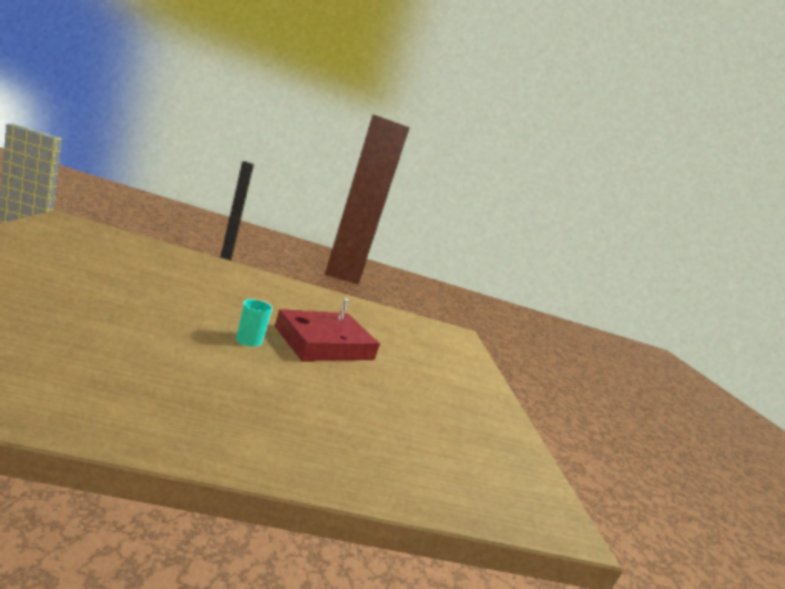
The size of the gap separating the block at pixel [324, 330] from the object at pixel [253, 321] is 0.033 m.
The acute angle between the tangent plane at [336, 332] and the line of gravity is 89°.
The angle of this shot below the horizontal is 16°.
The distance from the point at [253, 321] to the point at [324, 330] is 0.098 m.
